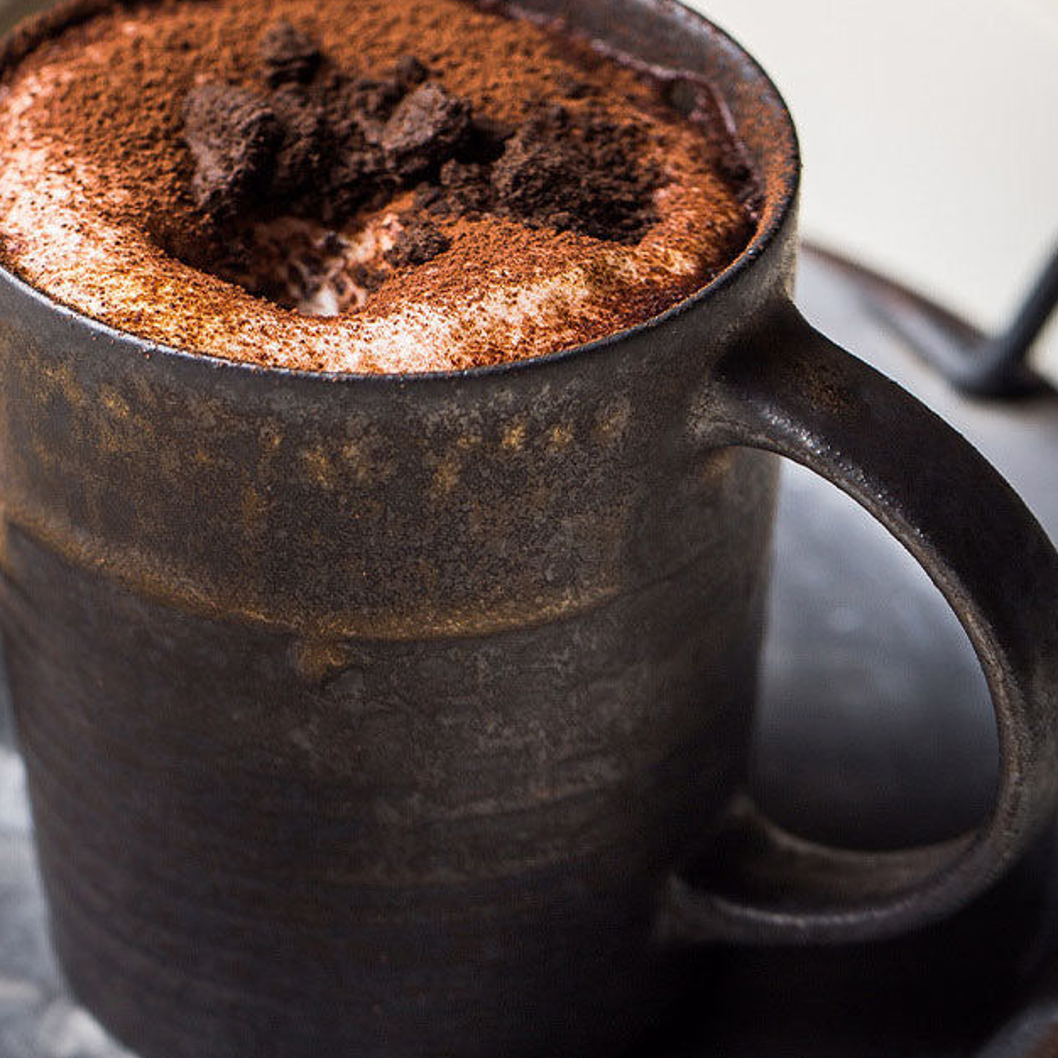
1. I'm about to grab the chocolate chunk @ (577, 178). How wide is it? Report lengths in cm.
1.6 cm
2. How far into the scene is the chocolate chunk @ (577, 178), counting from the camera?
(A) 30.2 cm (B) 69.9 cm (C) 46.0 cm
A
3. How much distance separates the camera from the rust glazed mug @ (453, 631)?
(A) 17.1 cm (B) 48.2 cm (C) 28.7 cm (D) 81.0 cm
C
4. What is the distance between the camera and the coffee drink @ (355, 181)?
(A) 13.9 cm (B) 30.6 cm (C) 45.5 cm (D) 20.6 cm
B
